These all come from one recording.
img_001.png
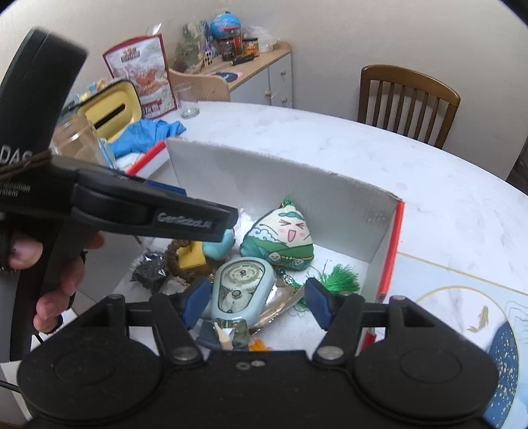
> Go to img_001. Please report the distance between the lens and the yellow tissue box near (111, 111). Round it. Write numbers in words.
forty-four centimetres
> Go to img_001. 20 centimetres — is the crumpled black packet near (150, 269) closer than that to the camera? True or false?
false
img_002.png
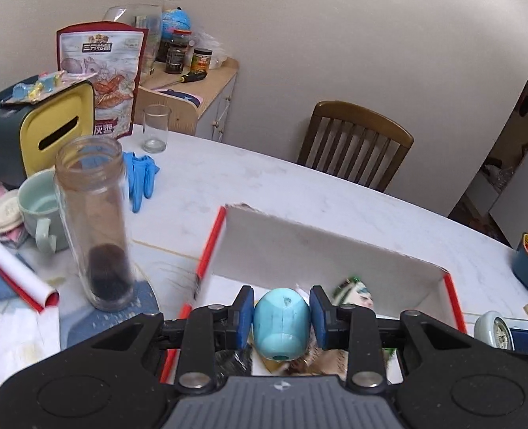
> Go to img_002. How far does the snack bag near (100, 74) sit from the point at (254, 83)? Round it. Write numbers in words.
seventy-eight centimetres
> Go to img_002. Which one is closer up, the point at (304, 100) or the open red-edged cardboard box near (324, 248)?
the open red-edged cardboard box near (324, 248)
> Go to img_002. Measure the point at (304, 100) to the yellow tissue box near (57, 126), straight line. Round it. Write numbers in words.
ninety-seven centimetres
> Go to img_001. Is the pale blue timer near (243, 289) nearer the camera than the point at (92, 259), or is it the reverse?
the pale blue timer near (243, 289)
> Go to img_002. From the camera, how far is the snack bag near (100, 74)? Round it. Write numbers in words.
forty-two centimetres
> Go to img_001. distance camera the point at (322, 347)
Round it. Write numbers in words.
six centimetres
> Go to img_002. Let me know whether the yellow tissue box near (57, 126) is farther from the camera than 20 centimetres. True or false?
true
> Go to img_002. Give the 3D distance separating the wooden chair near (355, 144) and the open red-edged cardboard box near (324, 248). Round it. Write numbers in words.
one hundred centimetres
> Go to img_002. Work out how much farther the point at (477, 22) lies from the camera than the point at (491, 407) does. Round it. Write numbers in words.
seventy-five centimetres
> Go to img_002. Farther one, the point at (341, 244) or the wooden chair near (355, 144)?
the wooden chair near (355, 144)
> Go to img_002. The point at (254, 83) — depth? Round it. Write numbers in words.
one hundred eleven centimetres
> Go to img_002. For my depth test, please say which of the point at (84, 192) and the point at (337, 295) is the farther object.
the point at (337, 295)
